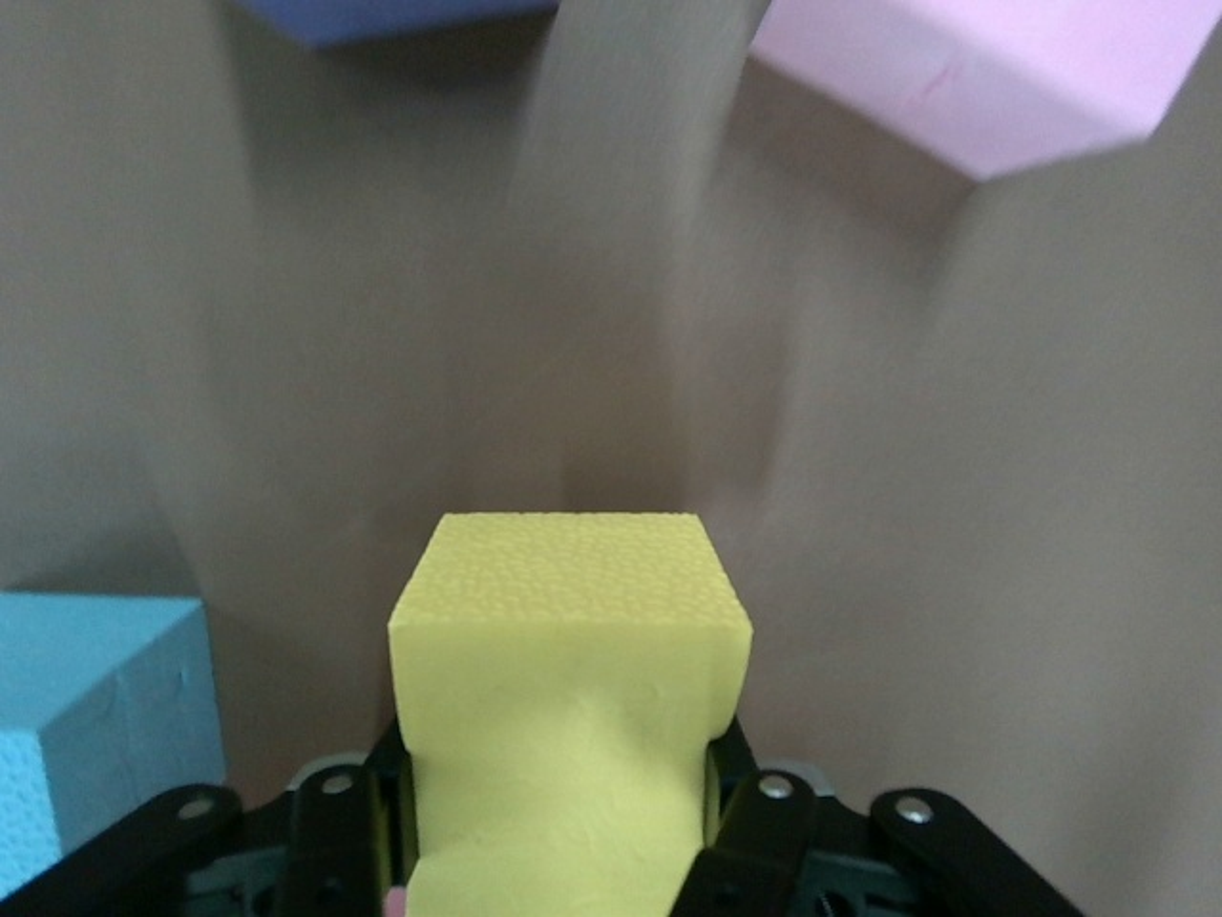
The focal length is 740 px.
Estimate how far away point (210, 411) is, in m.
0.191
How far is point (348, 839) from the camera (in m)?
0.096
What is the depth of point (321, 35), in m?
0.162
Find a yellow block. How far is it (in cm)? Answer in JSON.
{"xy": [569, 650], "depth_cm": 12.4}
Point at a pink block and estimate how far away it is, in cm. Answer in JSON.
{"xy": [1003, 86], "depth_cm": 12.4}
